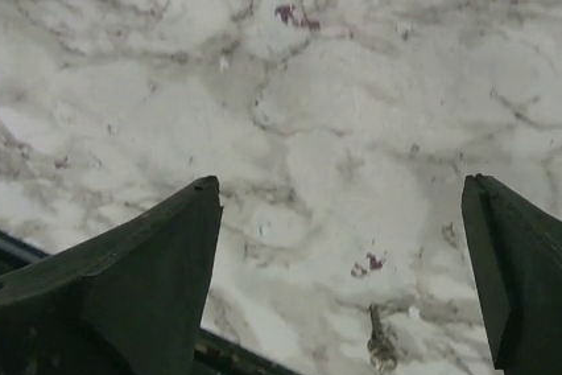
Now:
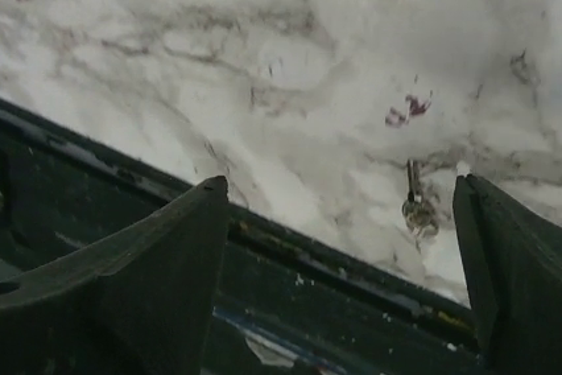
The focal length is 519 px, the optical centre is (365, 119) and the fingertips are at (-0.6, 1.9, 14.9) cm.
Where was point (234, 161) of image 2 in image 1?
[229, 304]
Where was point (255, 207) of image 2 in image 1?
[245, 343]
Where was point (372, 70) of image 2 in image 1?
[340, 233]
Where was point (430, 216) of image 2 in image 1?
[390, 352]
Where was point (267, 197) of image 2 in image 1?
[256, 334]
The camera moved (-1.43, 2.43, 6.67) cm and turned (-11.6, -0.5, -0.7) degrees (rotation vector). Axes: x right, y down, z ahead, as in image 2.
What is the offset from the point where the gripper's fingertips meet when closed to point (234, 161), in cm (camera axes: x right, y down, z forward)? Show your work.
Match in image 1: (229, 304)
Lens distortion: small
With the camera's turn undone = (229, 304) rotated by (11.6, 0.5, 0.7) degrees = (239, 190)
Parallax in y = 190 - 161 = 29 px
Pixels from centre = 190 - 119 = 71 px
Depth = (focal length * move down - pixels from centre * move ahead) / parallax = (519 * 2.43 - 71 * 6.67) / 29 = (1261.17 - 473.57) / 29 = 787.6 / 29 = 27.2 cm
Right of the camera = (x - centre x) * depth / focal length = (234 - 365) * 27.2 / 519 = -6.9 cm
Down from the camera = (y - centre y) * depth / focal length = (161 - 119) * 27.2 / 519 = 2.2 cm
From the fingertips = (right, down, depth) - fingertips = (-6.9, 2.2, 27.2) - (-0.6, 1.9, 14.9) = (-6.3, 0.3, 12.3) cm
Between the fingers? no
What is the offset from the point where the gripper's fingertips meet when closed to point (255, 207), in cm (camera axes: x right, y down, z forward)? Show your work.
Match in image 1: (245, 343)
Lens distortion: small, but the parallax is too slight for a reliable depth
Depth by eye ≈ 27.7 cm
Right of the camera = (x - centre x) * depth / focal length = (255 - 365) * 27.7 / 519 = -5.9 cm
Down from the camera = (y - centre y) * depth / focal length = (207 - 119) * 27.7 / 519 = 4.7 cm
From the fingertips = (right, down, depth) - fingertips = (-5.9, 4.7, 27.7) - (-0.6, 1.9, 14.9) = (-5.3, 2.8, 12.8) cm
Between the fingers? no
